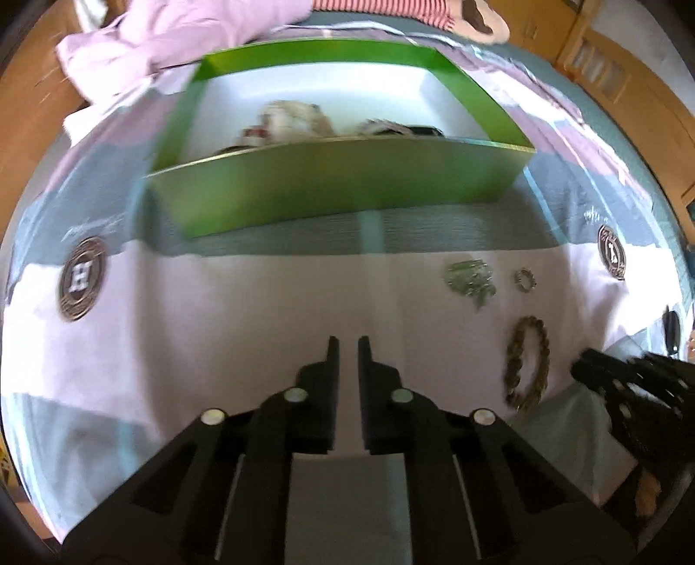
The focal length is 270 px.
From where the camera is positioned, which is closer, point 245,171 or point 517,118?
point 245,171

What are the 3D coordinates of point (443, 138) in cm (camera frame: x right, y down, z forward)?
(5.9, -8.5, 14.2)

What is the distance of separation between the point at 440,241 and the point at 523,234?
3.85 inches

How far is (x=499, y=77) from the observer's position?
1.230 feet

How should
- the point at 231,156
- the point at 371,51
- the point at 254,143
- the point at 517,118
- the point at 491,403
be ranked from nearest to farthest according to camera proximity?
1. the point at 231,156
2. the point at 491,403
3. the point at 254,143
4. the point at 371,51
5. the point at 517,118

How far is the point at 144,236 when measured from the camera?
6.29 inches

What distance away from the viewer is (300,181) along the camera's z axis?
154mm

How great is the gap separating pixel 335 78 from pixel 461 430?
1.133ft

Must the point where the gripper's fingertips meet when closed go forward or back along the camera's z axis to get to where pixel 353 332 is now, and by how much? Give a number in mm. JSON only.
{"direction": "forward", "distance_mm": 33}

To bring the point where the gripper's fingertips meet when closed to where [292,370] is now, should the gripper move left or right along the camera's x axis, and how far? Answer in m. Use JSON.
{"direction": "left", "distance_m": 0.032}

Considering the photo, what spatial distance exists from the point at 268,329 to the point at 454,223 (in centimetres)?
16.4

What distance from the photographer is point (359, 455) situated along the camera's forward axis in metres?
0.133

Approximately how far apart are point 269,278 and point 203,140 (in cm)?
16.1

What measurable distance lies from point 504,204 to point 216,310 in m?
0.266

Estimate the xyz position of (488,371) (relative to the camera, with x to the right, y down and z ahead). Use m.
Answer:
(0.098, 0.067, 0.160)

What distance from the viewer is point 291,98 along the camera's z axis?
0.257m

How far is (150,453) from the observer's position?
0.363 ft

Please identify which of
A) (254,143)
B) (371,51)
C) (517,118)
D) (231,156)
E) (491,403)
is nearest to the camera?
(231,156)

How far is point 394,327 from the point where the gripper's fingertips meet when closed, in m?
0.048

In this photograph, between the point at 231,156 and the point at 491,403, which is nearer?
the point at 231,156

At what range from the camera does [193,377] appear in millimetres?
139

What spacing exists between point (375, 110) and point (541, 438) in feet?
1.174

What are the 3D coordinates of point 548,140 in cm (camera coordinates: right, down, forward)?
(33.2, -22.5, 30.4)

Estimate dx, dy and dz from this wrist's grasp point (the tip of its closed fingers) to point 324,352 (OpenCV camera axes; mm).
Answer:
(-14, 11, 27)

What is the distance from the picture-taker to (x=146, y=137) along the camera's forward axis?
0.716ft

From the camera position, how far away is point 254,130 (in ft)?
0.641

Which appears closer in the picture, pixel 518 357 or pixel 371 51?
pixel 518 357
